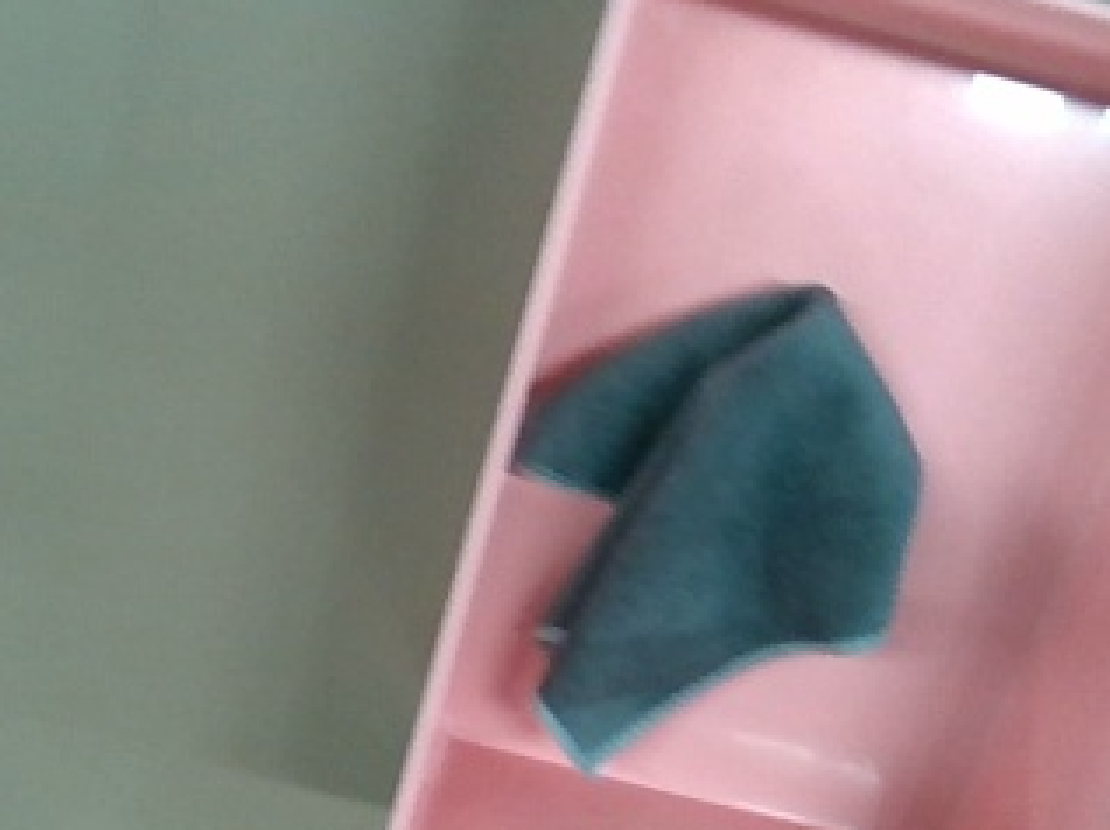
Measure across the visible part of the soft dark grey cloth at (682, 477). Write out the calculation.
Physical size ≈ 12.6 cm
Endpoints: (627, 352), (762, 656)
Apparent size = sqrt((762 - 627)^2 + (656 - 352)^2) = 333 px
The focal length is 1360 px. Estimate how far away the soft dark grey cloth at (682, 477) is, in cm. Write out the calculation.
Depth = focal length * physical size / apparent size = 1360 * 12.6 / 333 = 51.5 cm
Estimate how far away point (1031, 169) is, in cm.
46.6
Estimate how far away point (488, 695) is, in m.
0.555
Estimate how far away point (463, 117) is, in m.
0.474
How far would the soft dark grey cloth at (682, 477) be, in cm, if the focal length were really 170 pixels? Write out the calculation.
Depth = focal length * physical size / apparent size = 170 * 12.6 / 333 = 6.4 cm
